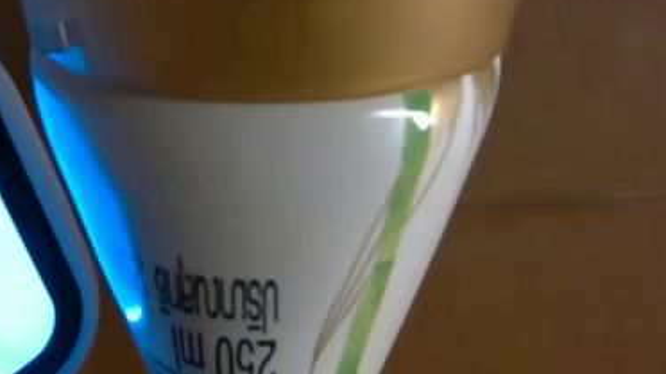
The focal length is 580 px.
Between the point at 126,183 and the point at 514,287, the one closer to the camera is the point at 126,183.
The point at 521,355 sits 0.19 meters from the camera.
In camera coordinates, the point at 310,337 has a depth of 0.06 meters.
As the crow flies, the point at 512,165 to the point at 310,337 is 0.12 meters.
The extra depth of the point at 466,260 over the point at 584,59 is 0.03 meters.
